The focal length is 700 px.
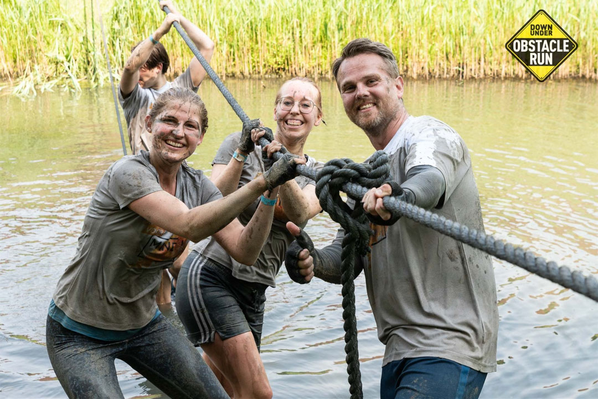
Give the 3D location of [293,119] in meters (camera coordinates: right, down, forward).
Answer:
(-0.03, -0.40, 3.52)

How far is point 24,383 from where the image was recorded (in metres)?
3.88

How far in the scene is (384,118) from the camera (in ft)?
8.50

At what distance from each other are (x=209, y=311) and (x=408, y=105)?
8797 mm

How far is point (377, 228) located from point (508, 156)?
6.63 m

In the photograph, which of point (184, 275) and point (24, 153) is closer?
point (184, 275)

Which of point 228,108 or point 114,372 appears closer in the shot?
point 114,372

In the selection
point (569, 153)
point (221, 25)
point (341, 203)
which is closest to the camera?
point (341, 203)

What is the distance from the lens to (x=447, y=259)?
7.67 ft

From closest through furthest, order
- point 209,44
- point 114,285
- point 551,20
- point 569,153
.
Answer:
point 114,285, point 209,44, point 569,153, point 551,20

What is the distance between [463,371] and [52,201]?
225 inches

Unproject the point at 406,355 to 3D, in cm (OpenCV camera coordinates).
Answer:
(35, 52, 232)

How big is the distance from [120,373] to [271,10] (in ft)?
36.3

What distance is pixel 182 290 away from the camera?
338 cm

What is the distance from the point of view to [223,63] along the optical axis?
14.3 metres

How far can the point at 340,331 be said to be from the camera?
4.62 m

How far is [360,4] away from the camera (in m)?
13.8

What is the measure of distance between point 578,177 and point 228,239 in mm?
5836

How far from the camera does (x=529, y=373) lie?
4.10 m

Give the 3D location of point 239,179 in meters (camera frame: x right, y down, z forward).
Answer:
(-0.29, -0.10, 3.42)

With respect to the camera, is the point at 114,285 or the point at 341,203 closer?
the point at 341,203

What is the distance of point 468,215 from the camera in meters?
2.38

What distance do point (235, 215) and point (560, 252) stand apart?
154 inches
